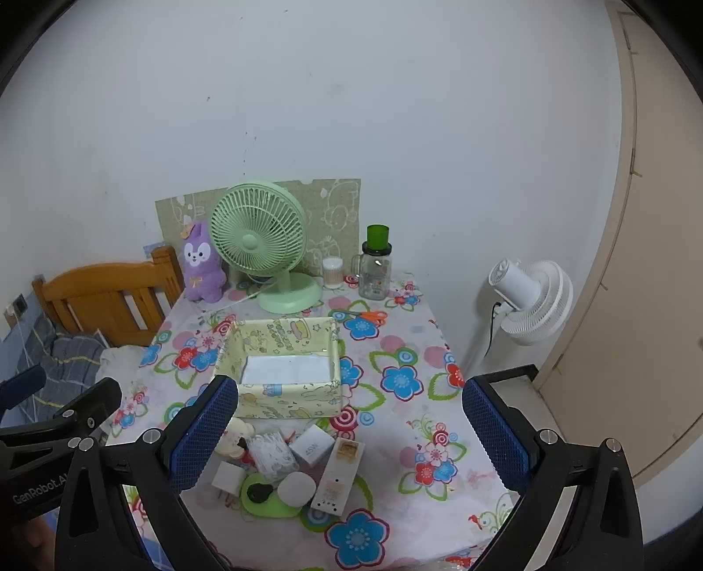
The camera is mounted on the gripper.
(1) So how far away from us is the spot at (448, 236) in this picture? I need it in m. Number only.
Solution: 0.768
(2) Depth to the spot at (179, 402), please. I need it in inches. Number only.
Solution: 16.5
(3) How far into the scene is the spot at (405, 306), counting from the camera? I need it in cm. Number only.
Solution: 67.4
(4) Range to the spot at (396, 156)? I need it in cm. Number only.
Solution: 62.1
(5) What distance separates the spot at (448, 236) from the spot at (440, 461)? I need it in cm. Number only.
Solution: 63.2
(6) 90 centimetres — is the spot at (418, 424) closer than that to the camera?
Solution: Yep
